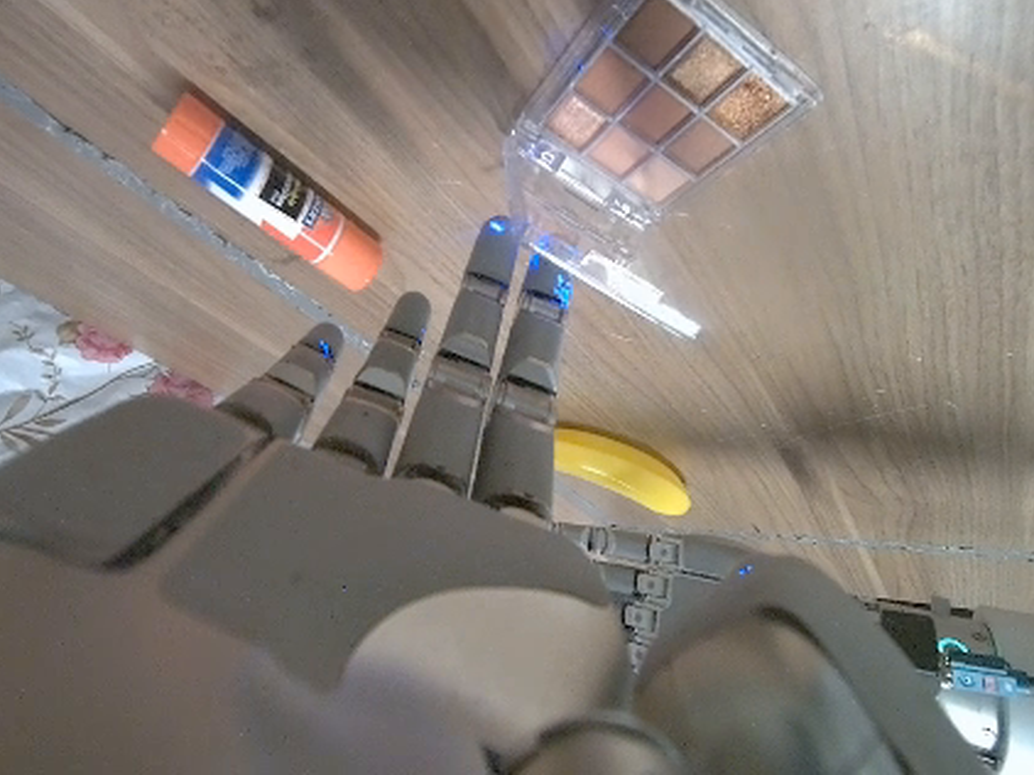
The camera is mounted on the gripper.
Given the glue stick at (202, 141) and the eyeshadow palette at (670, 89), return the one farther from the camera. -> The glue stick.
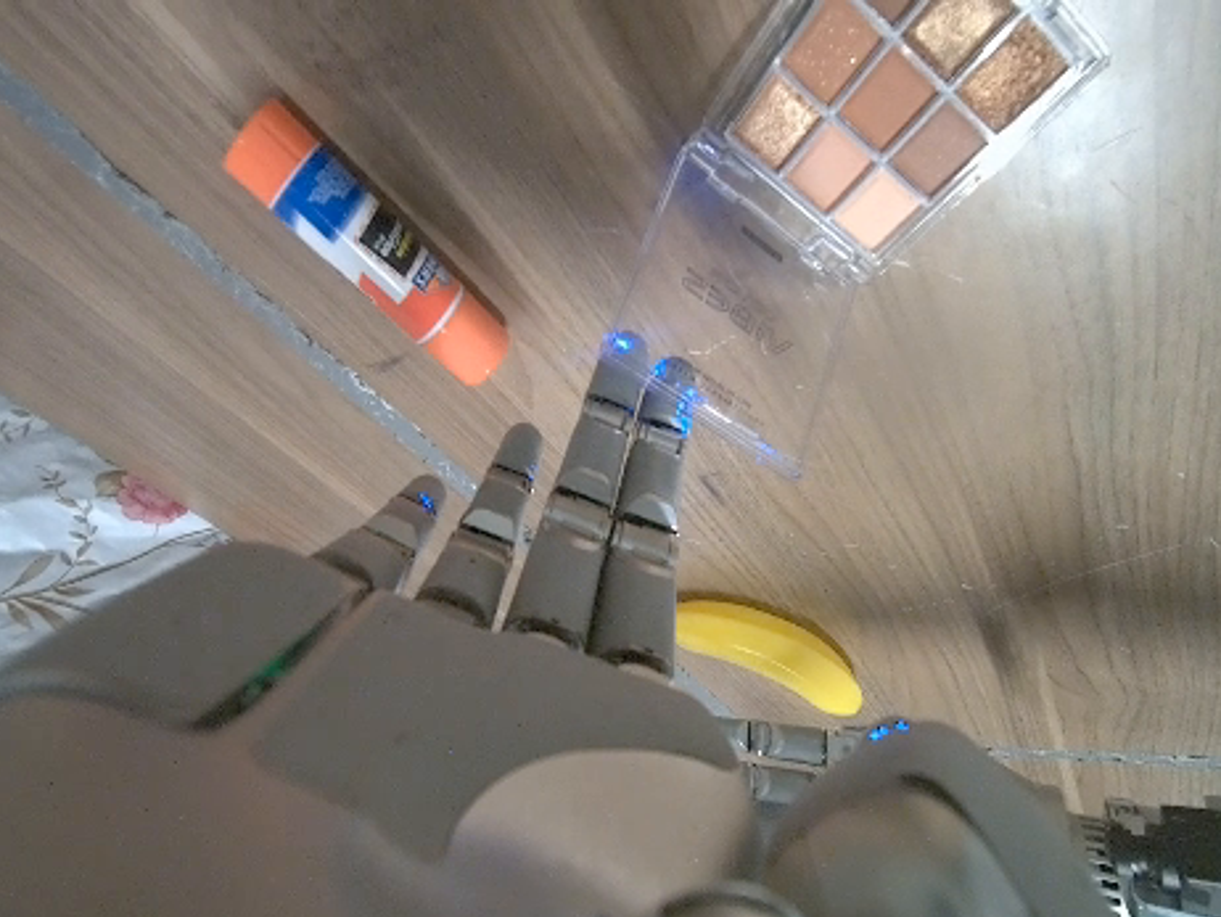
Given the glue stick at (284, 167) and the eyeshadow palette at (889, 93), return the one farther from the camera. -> The glue stick.
